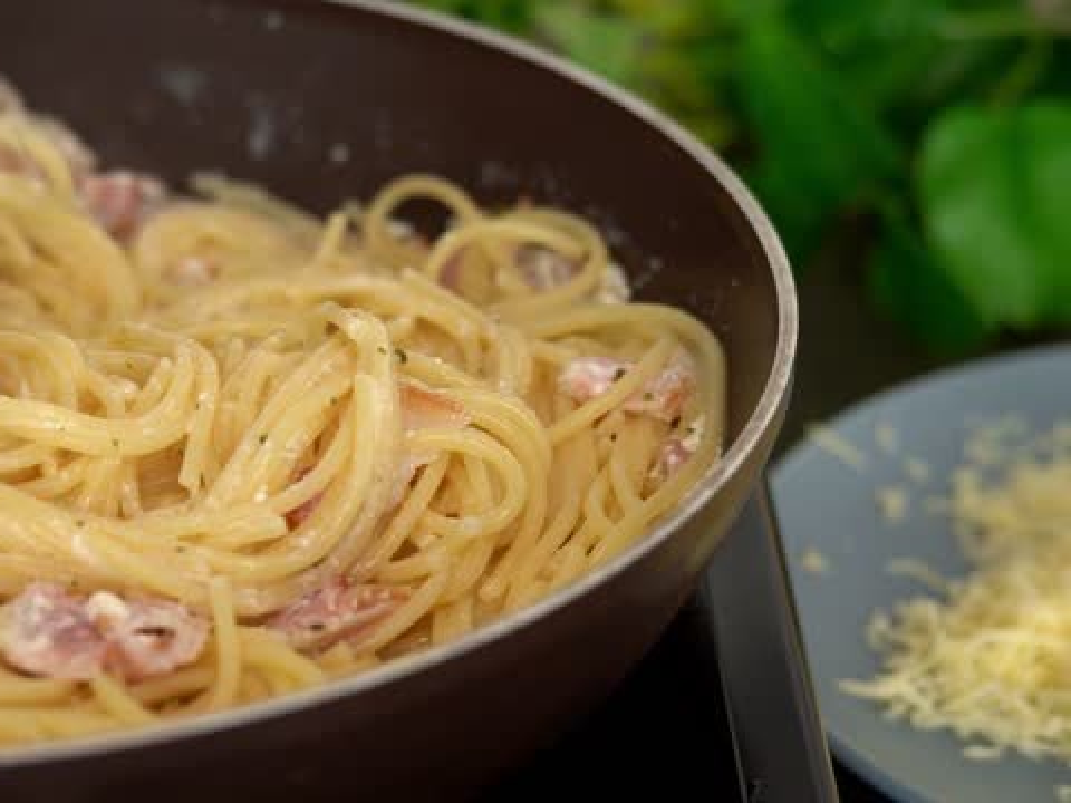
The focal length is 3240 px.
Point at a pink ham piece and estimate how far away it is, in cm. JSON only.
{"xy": [99, 634], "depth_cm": 52.0}
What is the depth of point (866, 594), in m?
0.669
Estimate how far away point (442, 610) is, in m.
0.555
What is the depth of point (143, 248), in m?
0.674
